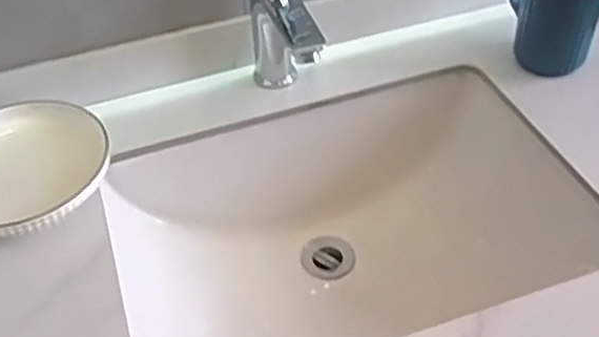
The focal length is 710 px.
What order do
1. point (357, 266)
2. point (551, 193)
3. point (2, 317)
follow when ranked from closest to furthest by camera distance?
point (2, 317), point (551, 193), point (357, 266)

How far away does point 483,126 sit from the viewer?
0.795 meters

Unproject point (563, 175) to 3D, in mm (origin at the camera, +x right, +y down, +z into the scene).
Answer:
(262, 7, 715)

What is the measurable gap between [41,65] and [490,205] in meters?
0.512

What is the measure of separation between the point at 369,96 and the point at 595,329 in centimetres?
36.5

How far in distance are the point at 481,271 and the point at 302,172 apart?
0.786 ft

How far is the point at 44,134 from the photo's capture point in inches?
28.15

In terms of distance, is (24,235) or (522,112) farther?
(522,112)

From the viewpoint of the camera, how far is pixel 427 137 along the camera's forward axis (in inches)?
32.54

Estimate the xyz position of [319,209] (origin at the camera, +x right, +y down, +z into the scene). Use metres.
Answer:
(0.024, 0.049, 0.855)

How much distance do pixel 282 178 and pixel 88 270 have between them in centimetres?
29.2

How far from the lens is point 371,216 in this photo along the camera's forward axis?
0.837 m

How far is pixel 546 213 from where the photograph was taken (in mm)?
721

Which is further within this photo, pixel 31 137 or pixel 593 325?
pixel 31 137

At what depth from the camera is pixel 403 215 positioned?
0.821m

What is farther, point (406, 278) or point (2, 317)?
point (406, 278)

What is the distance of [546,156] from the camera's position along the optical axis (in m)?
0.734

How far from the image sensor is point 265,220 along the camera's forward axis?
857 mm

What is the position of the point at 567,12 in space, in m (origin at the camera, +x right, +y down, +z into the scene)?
(0.284, -0.166, 0.753)

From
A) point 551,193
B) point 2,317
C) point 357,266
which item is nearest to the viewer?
point 2,317

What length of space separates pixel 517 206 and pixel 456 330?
21.9 cm

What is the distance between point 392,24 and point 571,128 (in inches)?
12.27

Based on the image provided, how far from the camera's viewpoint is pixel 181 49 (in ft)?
2.672
